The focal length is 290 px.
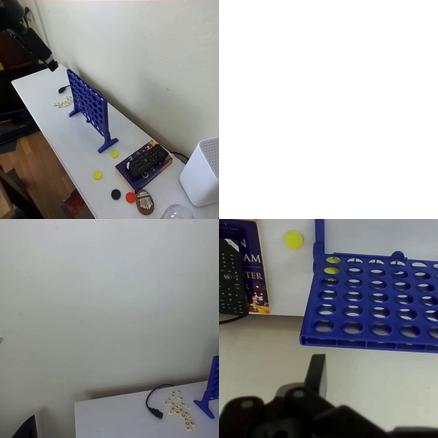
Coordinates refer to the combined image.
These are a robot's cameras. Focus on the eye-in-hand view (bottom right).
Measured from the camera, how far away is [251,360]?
607mm

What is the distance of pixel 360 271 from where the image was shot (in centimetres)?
45.2

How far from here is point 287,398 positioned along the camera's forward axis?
4.49 inches

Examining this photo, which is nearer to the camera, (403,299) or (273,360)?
(403,299)

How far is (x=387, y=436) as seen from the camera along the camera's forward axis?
84mm

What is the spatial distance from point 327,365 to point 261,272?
223mm

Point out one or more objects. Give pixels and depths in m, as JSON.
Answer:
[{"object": "upright blue slotted game rack", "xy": [391, 300], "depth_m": 0.393}]

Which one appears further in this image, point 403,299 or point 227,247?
point 227,247

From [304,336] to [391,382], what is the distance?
30.2 cm

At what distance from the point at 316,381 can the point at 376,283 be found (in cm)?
32.5

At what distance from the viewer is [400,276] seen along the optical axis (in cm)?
44.1

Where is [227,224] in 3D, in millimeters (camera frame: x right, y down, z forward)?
(-161, -166, 478)

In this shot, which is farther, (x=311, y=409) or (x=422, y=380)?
(x=422, y=380)

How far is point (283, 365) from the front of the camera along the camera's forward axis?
0.600 metres

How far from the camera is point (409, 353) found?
0.632 meters

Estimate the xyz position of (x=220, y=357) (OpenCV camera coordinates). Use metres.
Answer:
(-0.219, 0.059, 0.610)

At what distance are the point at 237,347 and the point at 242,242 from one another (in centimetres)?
23.4

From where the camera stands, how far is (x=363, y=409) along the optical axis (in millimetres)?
528
